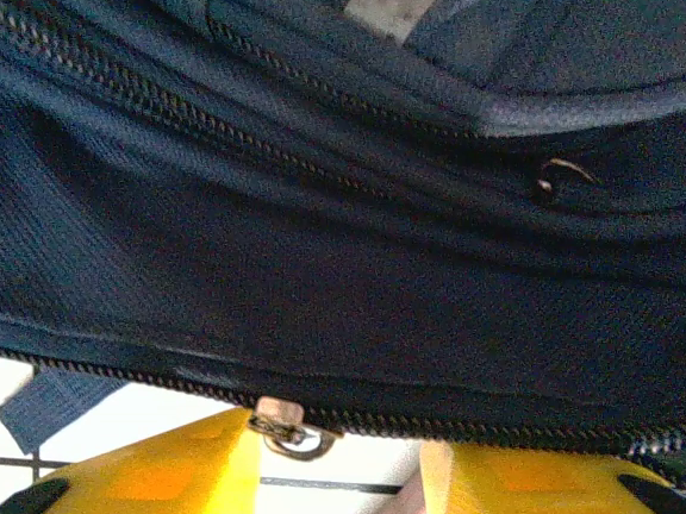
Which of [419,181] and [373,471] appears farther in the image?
[373,471]

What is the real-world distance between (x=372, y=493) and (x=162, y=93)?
0.563 ft

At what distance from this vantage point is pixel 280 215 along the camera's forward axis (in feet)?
0.353

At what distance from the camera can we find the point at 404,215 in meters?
0.110

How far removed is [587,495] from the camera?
6.0 centimetres

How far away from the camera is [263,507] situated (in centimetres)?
19.8

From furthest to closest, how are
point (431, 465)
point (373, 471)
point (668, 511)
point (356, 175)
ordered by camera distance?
point (373, 471) > point (356, 175) > point (431, 465) > point (668, 511)

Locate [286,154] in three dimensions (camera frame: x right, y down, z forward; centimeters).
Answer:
(-1.3, -2.3, 10.6)

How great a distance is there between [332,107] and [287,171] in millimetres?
17

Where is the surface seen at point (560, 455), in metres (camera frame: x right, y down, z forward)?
(0.032, 0.029, 0.070)

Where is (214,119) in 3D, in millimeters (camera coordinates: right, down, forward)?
(-28, -30, 102)

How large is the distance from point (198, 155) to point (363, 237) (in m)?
0.042

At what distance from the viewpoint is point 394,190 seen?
10.9 centimetres

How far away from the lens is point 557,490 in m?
0.061

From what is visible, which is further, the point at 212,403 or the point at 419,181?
the point at 212,403

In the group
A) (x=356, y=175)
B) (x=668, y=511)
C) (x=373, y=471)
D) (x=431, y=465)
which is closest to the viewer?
(x=668, y=511)

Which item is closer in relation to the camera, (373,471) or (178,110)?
(178,110)

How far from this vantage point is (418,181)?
0.107 m

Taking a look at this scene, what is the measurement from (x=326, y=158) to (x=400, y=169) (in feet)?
0.055

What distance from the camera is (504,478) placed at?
0.064 metres

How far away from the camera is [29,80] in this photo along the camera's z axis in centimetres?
9.8

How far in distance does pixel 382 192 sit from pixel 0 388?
0.206m

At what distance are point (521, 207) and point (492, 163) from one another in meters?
0.012
